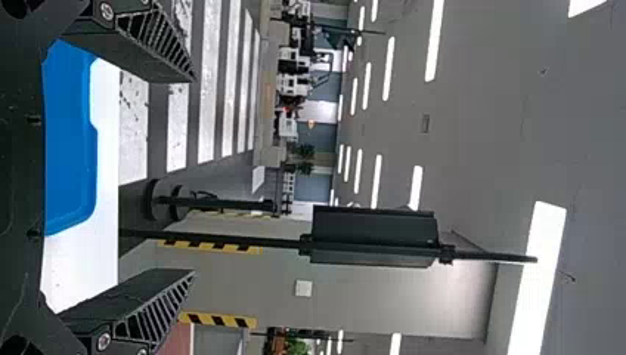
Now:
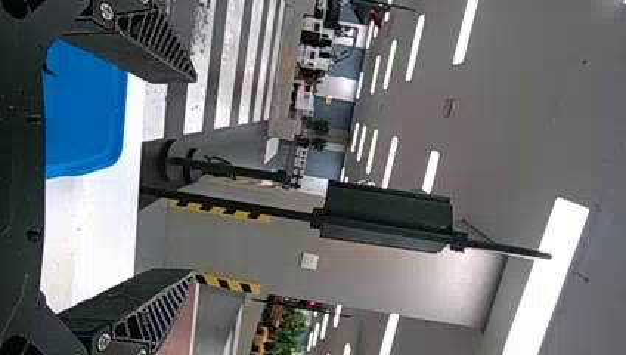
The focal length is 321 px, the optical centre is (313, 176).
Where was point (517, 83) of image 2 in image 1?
[486, 95]
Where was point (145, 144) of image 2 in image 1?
[126, 187]
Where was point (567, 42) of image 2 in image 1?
[525, 54]
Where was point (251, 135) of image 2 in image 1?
[237, 166]
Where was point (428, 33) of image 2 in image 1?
[399, 54]
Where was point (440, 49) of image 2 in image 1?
[412, 69]
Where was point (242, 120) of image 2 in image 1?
[226, 152]
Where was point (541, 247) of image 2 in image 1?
[527, 251]
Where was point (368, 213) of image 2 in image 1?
[355, 235]
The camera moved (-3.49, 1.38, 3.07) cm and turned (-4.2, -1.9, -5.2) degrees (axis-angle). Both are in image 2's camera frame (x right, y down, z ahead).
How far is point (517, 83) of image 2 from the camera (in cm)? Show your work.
In image 1: (486, 95)
Lens distortion: small
Without the rotation = (486, 95) rotated by (4.2, 1.9, 5.2) degrees = (512, 85)
Parallax in x = 512 - 517 = -5 px, too small to triangulate
Estimated depth ≈ 281.0 cm
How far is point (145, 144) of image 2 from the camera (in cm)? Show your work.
In image 1: (126, 187)
Lens distortion: small
Without the rotation = (126, 187) rotated by (4.2, 1.9, 5.2) degrees = (140, 147)
Parallax in x = 140 - 145 = -5 px, too small to triangulate
Estimated depth ≈ 202.3 cm
